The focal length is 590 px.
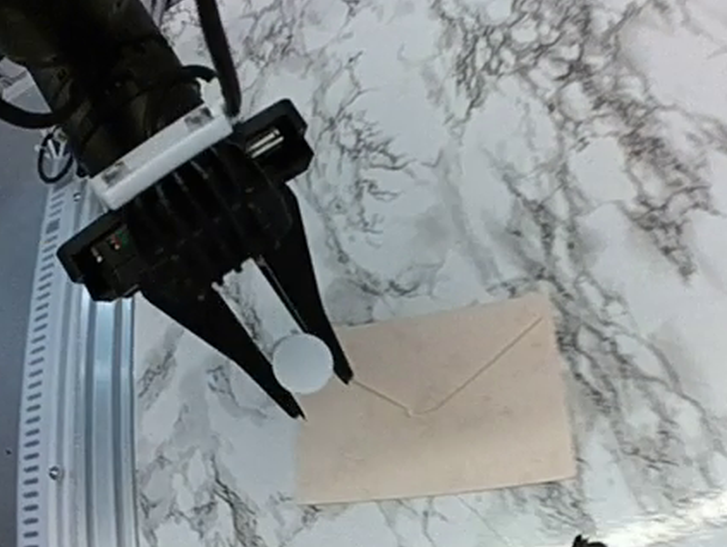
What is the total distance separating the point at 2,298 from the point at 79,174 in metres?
0.149

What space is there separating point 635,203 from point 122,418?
387 millimetres

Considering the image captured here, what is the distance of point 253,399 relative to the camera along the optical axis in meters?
0.375

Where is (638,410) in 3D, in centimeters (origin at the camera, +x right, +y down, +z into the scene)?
(15.2, 7.5, 29.7)

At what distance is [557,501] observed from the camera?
0.289 meters

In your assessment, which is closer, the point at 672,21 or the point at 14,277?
the point at 672,21

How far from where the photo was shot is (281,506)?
0.335m

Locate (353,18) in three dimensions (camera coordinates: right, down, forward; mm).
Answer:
(-10, -246, 538)

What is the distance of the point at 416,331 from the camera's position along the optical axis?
0.362 metres

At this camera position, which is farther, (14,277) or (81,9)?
(14,277)

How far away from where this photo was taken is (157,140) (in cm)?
14.3

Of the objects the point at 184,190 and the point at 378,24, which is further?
the point at 378,24

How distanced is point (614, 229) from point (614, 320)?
6.3 cm

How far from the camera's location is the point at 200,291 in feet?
0.655

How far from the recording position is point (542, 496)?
0.961ft

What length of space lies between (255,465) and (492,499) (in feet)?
0.482

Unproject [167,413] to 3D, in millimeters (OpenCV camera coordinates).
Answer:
(-137, 97, 392)

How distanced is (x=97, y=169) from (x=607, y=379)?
27.8 cm

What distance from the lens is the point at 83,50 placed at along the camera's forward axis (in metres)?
0.187

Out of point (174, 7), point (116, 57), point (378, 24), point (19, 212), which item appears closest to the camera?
point (116, 57)

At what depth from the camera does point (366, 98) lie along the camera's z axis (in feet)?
1.561

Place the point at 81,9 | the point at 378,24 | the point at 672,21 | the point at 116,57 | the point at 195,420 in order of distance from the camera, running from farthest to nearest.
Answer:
the point at 378,24 → the point at 672,21 → the point at 195,420 → the point at 116,57 → the point at 81,9

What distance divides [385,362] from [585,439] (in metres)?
0.127
